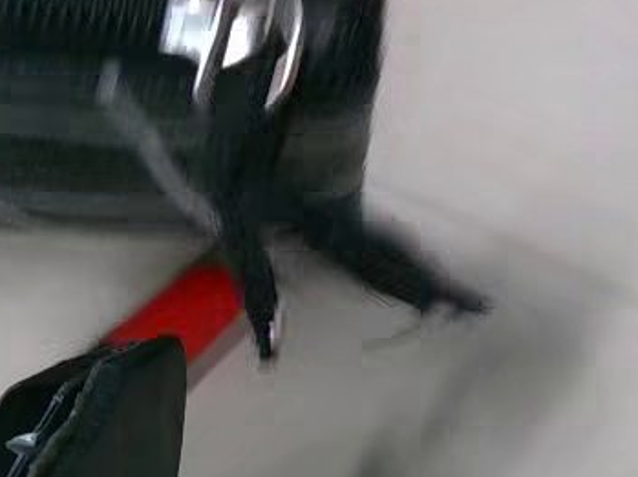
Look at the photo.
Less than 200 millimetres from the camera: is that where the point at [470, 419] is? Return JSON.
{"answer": true}

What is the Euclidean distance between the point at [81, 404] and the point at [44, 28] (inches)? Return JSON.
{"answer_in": 1.9}

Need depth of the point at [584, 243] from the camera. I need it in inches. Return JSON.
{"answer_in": 7.6}

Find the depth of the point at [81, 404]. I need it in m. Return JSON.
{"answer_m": 0.071}

